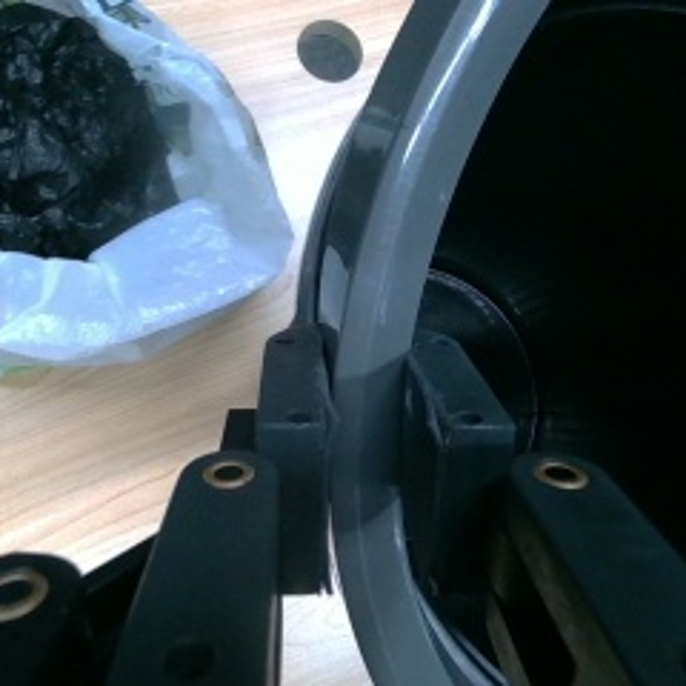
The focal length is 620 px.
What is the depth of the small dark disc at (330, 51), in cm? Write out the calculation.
Real size ≈ 4.6 cm
Endpoints: (302, 37), (358, 65)
Size in pixels = √((358 − 302)² + (65 − 37)²) = 63 px
Distance from the camera = focal length × real size ÷ size in pixels = 620 × 4.6 ÷ 63 = 45.3 cm
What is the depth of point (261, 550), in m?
0.060
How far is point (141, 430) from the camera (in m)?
0.400
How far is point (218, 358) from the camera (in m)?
0.415
